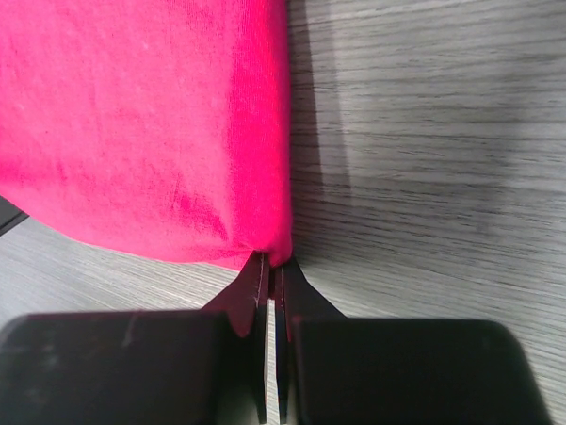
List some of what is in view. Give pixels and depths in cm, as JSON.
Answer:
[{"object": "red cloth", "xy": [138, 111], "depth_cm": 14.7}]

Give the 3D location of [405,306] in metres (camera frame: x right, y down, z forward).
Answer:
(0.043, 0.033, 0.129)

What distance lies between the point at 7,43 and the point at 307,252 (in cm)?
17.3

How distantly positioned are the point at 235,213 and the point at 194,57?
2.19 inches

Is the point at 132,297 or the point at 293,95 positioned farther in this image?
the point at 132,297

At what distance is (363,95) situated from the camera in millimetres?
108

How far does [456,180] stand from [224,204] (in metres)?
0.080

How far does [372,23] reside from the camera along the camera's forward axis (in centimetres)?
9.9

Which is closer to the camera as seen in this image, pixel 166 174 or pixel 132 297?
pixel 166 174

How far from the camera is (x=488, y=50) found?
0.088m

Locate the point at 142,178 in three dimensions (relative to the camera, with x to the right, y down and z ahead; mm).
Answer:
(-61, -15, 159)

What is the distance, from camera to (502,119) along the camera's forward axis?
0.092 metres

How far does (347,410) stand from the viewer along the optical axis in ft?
0.098

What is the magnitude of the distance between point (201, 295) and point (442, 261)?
0.416 feet

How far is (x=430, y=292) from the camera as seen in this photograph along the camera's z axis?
0.121 metres

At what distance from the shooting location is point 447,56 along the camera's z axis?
92 mm

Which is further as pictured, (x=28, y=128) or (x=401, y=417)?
(x=28, y=128)

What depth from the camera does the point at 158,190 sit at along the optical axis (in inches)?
6.17
